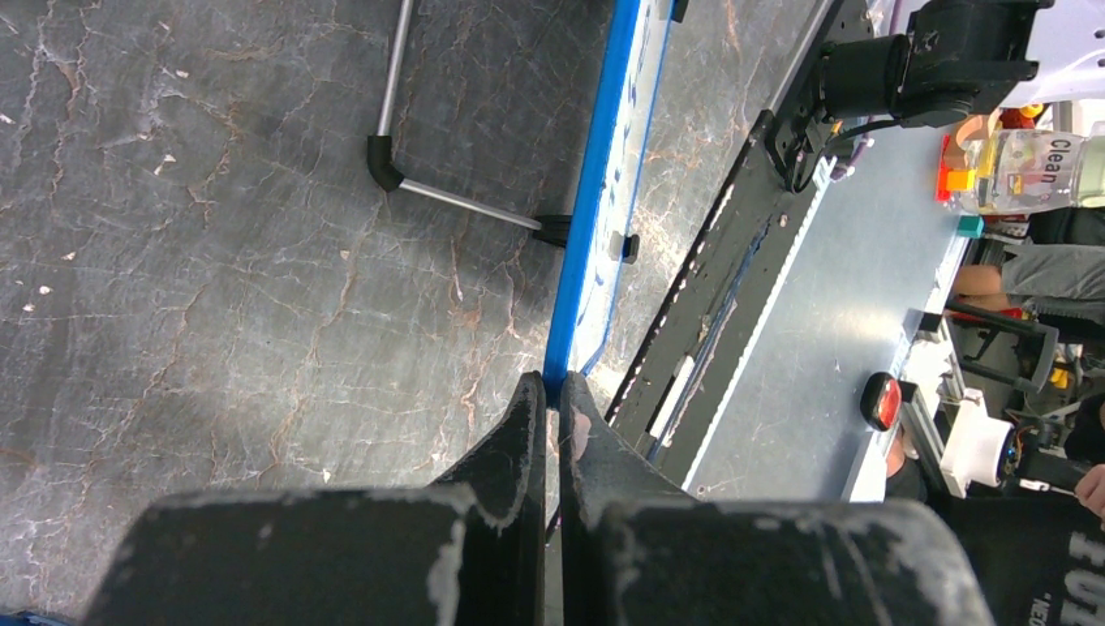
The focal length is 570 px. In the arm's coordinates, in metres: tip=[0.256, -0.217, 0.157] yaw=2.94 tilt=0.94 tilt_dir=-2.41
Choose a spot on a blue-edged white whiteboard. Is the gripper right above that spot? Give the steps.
Blue-edged white whiteboard: at (635, 44)
Where the gripper would land: (355, 311)
Gap right in the image ≈ 0.017 m
Gap up in the image ≈ 0.085 m
Image right, in the arm's axes = (cos(yaw), sin(yaw)) = (cos(2.94), sin(2.94)) = (-0.980, 0.200)
Image up, in the arm's axes = (-sin(yaw), cos(yaw)) = (-0.200, -0.980)
Move = gap right × image right + gap up × image up = 0.017 × (-0.980, 0.200) + 0.085 × (-0.200, -0.980) = (-0.034, -0.080) m
Goal = tip + move = (0.256, -0.217) + (-0.034, -0.080) = (0.222, -0.297) m
Distance to move = √((-0.034)² + (-0.080)²) = 0.087 m
Lined up (within 0.02 m)? 0.087 ≥ 0.02, so no
